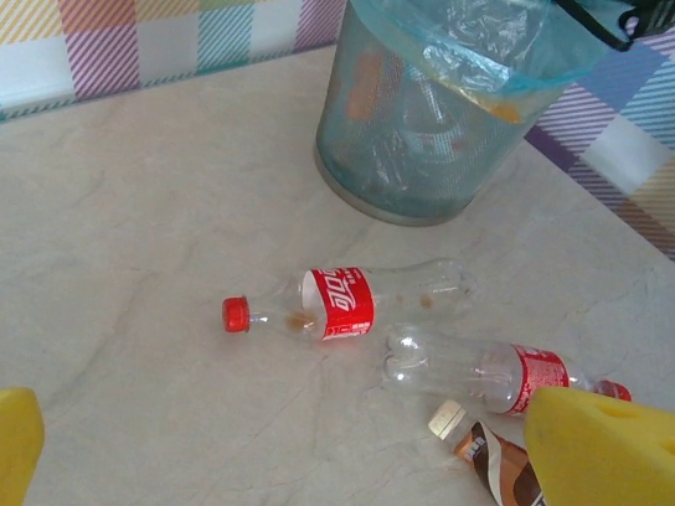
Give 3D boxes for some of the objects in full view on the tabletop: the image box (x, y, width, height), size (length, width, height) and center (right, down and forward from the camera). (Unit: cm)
clear plastic bottle: [223, 259, 250, 81], [24.0, 7.6, 6.0], [1.3, 4.6, 46.6] cm

